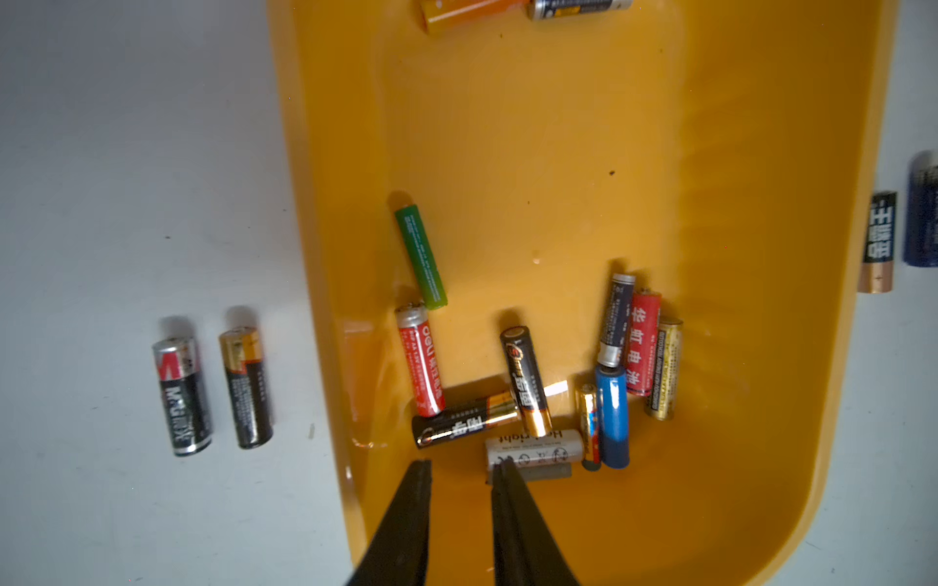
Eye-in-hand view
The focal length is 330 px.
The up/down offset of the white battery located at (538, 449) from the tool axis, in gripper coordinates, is 2in down.
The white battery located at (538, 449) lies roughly 3in from the fingertips.
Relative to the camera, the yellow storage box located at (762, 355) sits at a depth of 5in.
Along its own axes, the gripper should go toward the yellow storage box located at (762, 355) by 5in right and 0in up.
